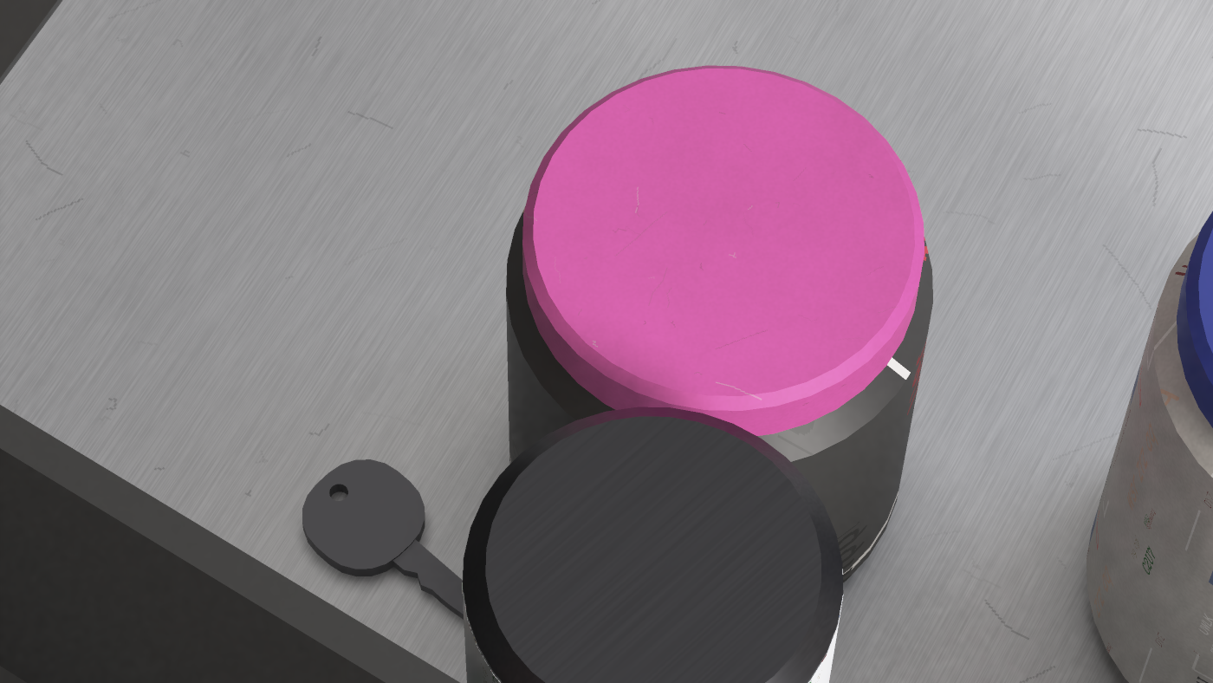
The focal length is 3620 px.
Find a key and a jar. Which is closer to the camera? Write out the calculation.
Key: pixel (376, 528), depth ≈ 75.7 cm
Jar: pixel (729, 279), depth ≈ 67.9 cm
Comparison: 67.9 < 75.7
Answer: jar
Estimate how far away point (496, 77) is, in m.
0.817
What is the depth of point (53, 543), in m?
0.659
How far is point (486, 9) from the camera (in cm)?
82.6
